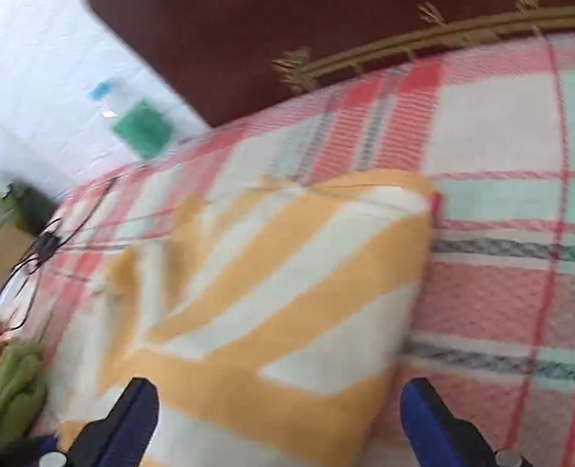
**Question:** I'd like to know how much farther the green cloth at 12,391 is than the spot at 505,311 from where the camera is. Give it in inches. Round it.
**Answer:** 8 inches

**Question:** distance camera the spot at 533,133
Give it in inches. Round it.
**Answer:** 6 inches

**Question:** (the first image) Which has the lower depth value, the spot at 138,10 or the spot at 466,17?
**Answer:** the spot at 466,17

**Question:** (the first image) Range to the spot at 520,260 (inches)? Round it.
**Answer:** 5 inches

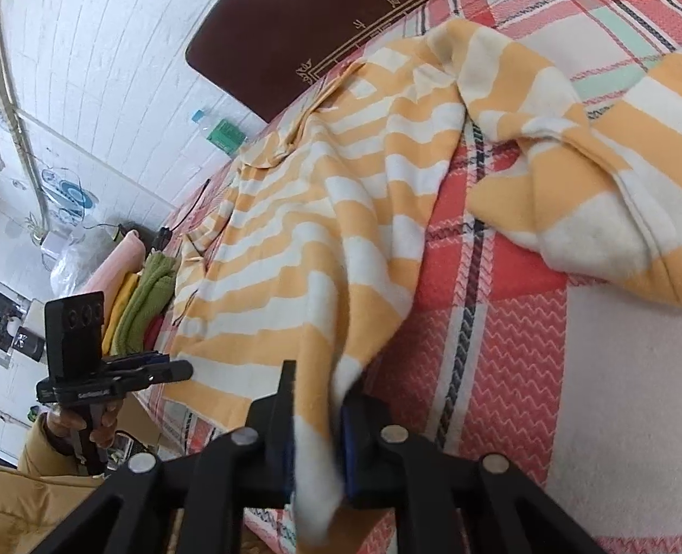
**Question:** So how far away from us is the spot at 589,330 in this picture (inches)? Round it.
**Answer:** 3 inches

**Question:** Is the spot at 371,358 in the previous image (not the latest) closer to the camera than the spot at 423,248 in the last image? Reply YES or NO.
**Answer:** YES

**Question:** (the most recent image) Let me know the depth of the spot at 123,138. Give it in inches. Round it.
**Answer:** 32 inches

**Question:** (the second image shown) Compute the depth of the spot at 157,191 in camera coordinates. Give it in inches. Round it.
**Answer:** 41 inches

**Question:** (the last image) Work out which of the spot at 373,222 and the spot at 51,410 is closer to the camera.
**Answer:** the spot at 373,222

